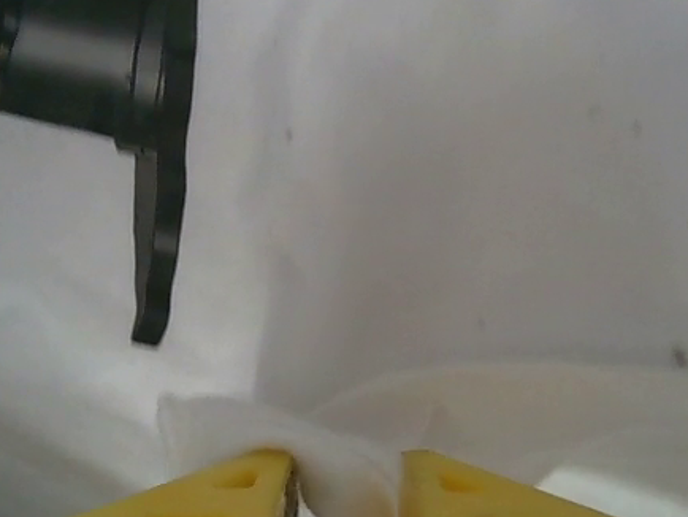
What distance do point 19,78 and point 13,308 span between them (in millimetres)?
51

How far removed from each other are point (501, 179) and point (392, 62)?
0.03 meters

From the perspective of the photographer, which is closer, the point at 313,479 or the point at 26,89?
the point at 313,479

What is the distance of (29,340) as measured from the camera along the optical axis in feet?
0.46

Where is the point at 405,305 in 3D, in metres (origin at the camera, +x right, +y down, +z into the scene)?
(0.012, 0.009, 0.121)

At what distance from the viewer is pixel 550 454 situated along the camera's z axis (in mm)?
114

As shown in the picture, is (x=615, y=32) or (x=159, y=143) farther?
(x=159, y=143)

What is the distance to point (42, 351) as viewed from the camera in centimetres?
14.0

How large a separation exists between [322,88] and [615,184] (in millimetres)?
57

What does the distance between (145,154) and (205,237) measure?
0.070 ft

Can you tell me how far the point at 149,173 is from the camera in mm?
129

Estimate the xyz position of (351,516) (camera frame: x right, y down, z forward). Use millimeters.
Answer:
(1, 38, 92)

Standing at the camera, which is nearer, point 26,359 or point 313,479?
point 313,479

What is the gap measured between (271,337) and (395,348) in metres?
0.03

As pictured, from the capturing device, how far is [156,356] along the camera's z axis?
0.13 m

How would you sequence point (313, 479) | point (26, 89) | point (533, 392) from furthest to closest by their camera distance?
point (26, 89) → point (533, 392) → point (313, 479)

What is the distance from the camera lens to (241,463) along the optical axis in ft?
0.27

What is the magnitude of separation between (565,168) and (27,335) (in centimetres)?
12.0

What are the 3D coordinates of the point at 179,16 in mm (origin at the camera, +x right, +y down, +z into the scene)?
(-33, -49, 124)

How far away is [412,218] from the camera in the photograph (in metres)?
0.12

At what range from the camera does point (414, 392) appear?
0.12 m

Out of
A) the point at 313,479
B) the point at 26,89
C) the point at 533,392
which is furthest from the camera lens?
the point at 26,89

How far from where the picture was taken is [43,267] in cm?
13.8
